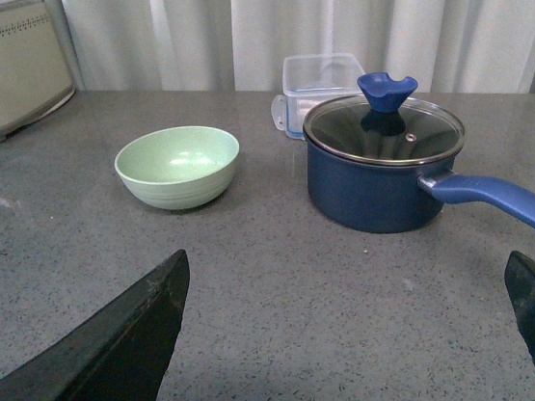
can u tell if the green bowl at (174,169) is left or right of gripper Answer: left
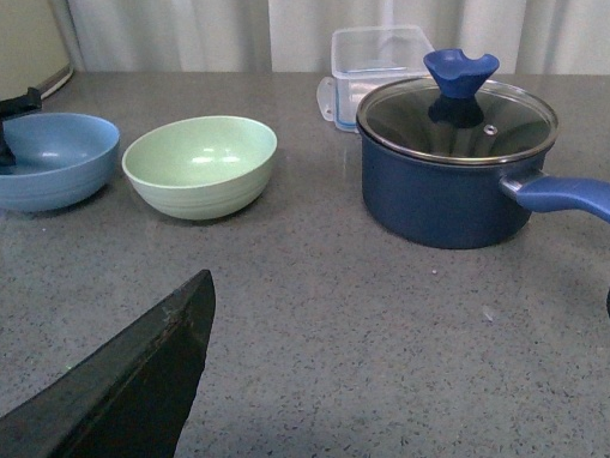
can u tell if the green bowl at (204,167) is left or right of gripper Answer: left
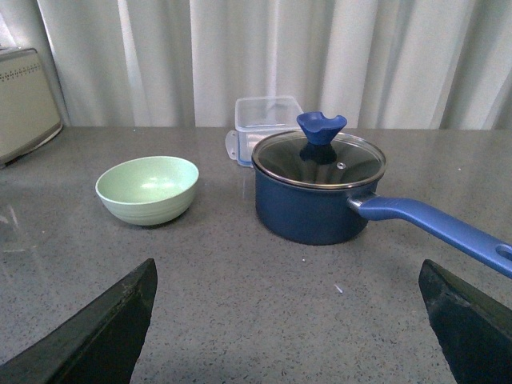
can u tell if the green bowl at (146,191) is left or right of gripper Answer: left
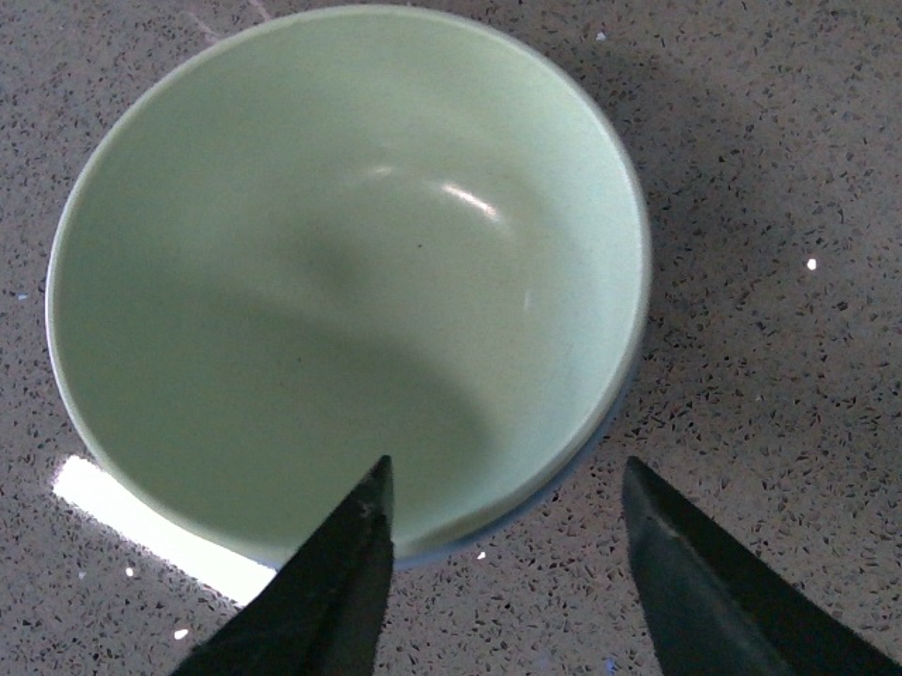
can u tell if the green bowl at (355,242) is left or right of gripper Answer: left
